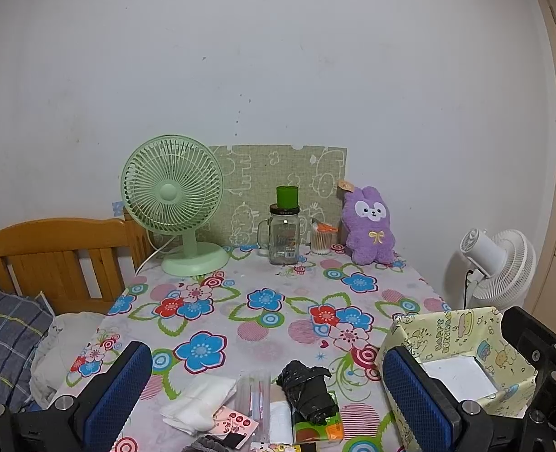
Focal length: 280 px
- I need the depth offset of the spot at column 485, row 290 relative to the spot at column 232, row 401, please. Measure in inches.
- 15.6in
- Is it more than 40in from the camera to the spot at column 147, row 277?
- no
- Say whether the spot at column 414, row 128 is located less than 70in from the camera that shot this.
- yes
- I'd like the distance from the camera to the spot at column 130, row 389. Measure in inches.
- 3.0in
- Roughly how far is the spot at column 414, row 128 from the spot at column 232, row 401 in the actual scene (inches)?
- 32.4in
